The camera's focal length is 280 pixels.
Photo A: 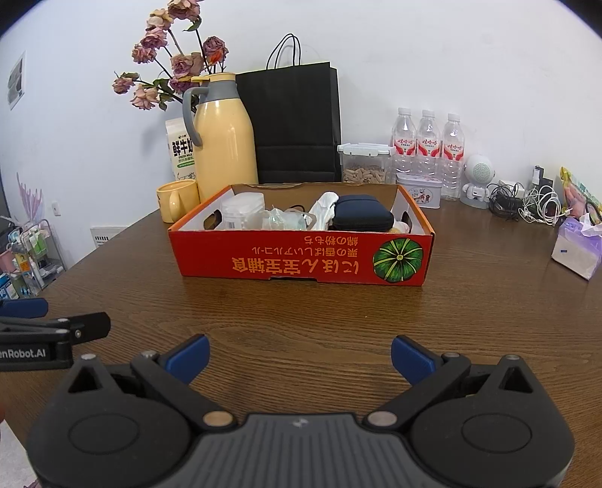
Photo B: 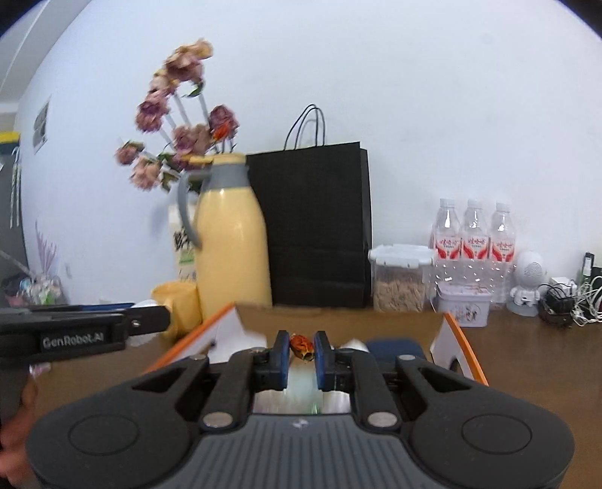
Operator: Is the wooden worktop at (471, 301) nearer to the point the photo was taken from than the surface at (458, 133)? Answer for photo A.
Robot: Yes
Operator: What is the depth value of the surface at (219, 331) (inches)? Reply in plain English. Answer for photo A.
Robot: The surface at (219, 331) sits 10.8 inches from the camera.
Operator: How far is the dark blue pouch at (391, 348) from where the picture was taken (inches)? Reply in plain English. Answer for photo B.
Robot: The distance from the camera to the dark blue pouch at (391, 348) is 11.0 inches.
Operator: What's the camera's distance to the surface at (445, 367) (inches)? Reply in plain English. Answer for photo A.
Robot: From the lens, the surface at (445, 367) is about 3.0 inches away.
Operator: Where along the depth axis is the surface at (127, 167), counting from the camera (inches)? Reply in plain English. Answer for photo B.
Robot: From the lens, the surface at (127, 167) is about 32.7 inches away.
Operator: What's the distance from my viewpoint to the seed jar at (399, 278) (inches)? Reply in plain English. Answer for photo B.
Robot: The z-distance from the camera to the seed jar at (399, 278) is 18.8 inches.
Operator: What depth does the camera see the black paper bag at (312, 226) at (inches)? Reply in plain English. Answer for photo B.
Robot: The camera sees the black paper bag at (312, 226) at a depth of 21.1 inches.
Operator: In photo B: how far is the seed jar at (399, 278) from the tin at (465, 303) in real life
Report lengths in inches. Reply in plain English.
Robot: In the real scene, the tin at (465, 303) and the seed jar at (399, 278) are separated by 5.2 inches, point to point.
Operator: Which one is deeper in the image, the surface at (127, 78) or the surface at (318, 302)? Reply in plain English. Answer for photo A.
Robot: Looking at the surface at (318, 302) and the surface at (127, 78), the one further back is the surface at (127, 78).
